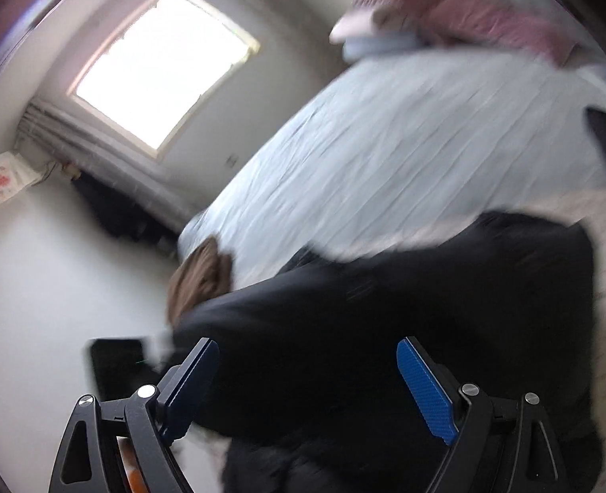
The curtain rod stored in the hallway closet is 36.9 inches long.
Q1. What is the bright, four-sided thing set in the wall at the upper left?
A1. A window

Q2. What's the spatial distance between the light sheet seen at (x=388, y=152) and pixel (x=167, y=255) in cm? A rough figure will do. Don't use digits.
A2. One hundred eighty-nine centimetres.

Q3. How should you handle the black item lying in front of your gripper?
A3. Pinch a fold and lift gently

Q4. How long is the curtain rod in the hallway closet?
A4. 36.9 inches

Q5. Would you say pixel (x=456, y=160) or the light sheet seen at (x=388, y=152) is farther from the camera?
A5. The light sheet seen at (x=388, y=152).

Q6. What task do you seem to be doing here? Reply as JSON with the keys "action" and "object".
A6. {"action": "handling", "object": "dark cloth item"}

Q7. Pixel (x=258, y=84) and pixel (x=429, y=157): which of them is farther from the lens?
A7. Pixel (x=258, y=84).

